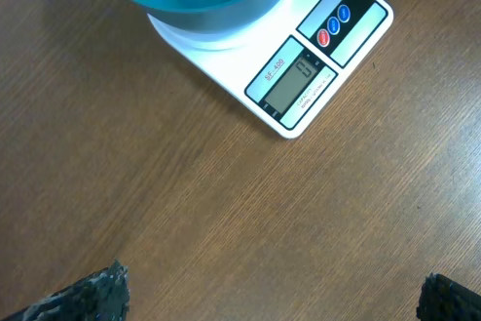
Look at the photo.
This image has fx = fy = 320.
Question: Tell me the along-axis distance from the gripper's tips to the scale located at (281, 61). Use centimeters.
Answer: 22.8 centimetres

Question: Shift the hand to face the scale: how much over and up or down? Use centimeters.
Answer: 0.3 centimetres to the right / 3.9 centimetres up

